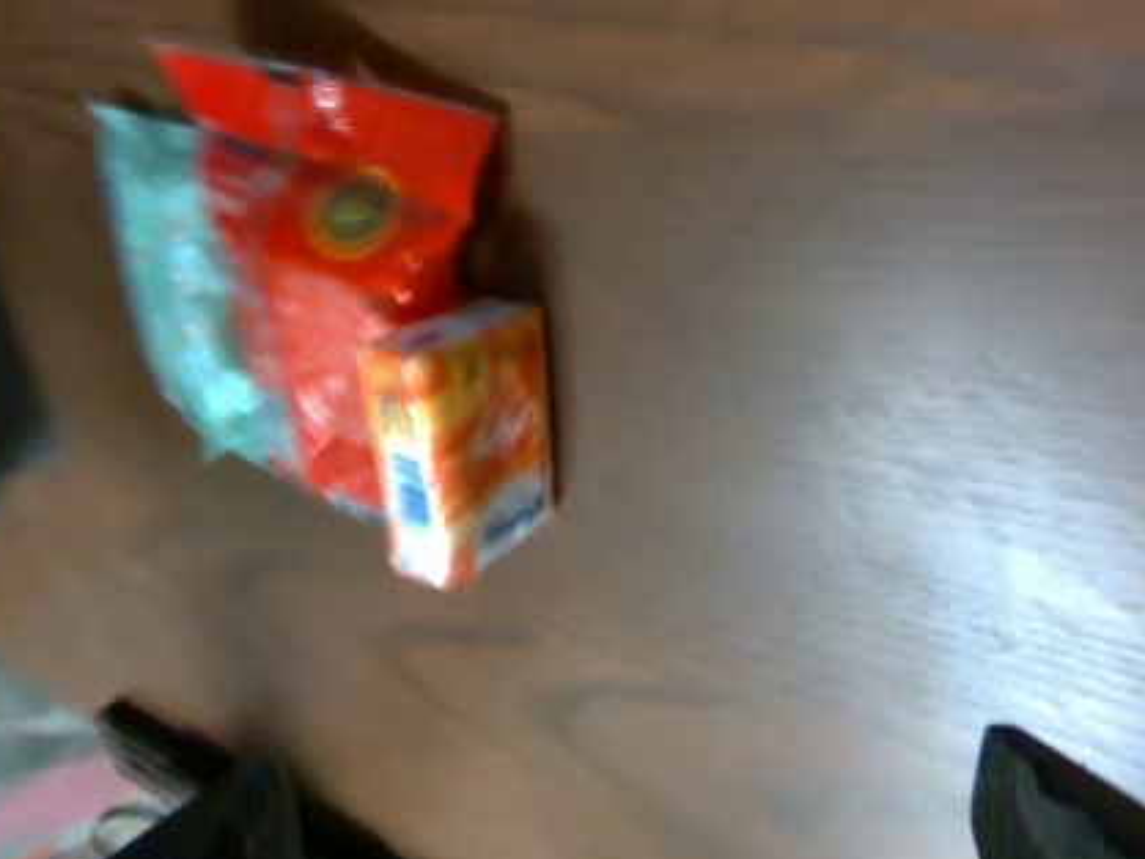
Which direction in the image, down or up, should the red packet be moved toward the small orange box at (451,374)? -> down
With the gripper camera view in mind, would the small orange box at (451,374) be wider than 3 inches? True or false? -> false
